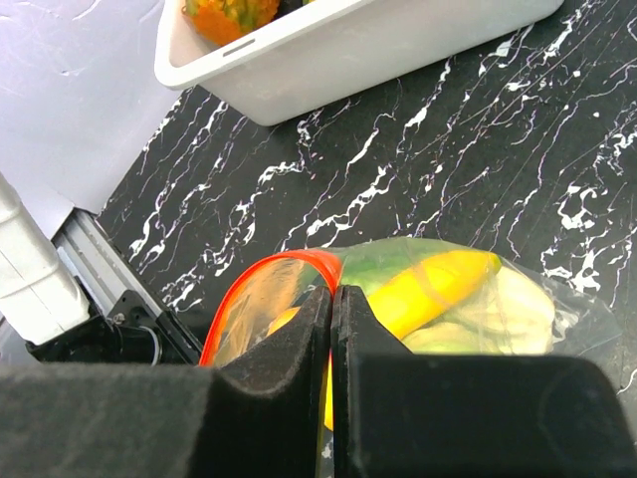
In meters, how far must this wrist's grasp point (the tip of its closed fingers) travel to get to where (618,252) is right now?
0.289

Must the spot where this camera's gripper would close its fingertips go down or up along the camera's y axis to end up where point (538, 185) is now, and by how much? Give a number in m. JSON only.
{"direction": "up", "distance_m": 0.066}

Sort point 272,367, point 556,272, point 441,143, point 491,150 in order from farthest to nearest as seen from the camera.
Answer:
point 441,143, point 491,150, point 556,272, point 272,367

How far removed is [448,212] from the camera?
404mm

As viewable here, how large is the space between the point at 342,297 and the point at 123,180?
634 mm

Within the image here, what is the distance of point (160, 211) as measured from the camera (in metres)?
0.615

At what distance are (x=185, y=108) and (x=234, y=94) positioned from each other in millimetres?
218

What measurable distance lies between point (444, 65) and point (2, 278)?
1.485 feet

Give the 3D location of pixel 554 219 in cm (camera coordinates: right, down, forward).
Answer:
(20.3, -1.7, 35.3)

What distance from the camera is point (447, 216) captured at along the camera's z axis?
0.403 metres

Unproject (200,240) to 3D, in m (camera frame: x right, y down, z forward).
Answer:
(-0.147, 0.002, 0.559)

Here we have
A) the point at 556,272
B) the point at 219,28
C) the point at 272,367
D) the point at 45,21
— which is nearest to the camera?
the point at 272,367

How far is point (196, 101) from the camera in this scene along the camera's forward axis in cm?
65.4

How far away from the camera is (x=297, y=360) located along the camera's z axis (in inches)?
3.31

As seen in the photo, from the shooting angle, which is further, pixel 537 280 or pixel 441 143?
pixel 441 143

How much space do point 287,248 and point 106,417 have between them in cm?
45.4

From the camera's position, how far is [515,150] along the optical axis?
0.389m

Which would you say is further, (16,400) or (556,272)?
(556,272)

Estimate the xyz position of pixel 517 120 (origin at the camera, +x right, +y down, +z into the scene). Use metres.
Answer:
(0.190, -0.113, 0.397)

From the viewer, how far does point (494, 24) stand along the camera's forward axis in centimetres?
40.9

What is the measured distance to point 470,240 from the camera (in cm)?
38.4

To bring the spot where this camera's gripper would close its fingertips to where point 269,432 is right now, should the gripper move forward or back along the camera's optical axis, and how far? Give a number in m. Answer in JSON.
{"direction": "back", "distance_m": 0.096}

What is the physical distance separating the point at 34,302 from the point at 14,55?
356mm

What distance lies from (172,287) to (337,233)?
0.770 ft

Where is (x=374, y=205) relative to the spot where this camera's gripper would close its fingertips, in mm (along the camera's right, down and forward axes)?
(54, -53, 297)

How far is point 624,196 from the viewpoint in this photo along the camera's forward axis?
0.330 meters
